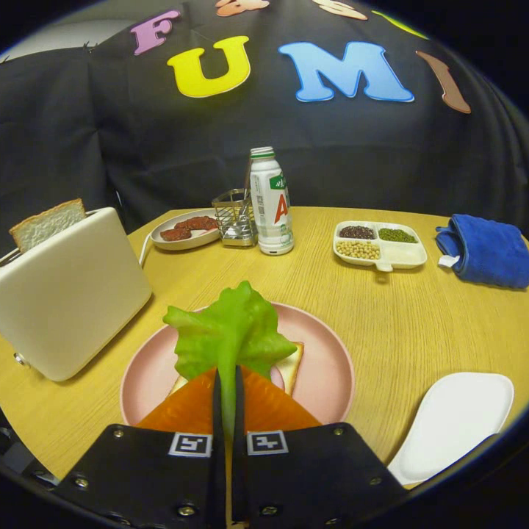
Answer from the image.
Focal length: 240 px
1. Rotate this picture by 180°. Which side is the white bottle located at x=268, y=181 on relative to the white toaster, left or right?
left
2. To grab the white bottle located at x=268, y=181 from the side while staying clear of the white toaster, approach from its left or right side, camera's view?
right
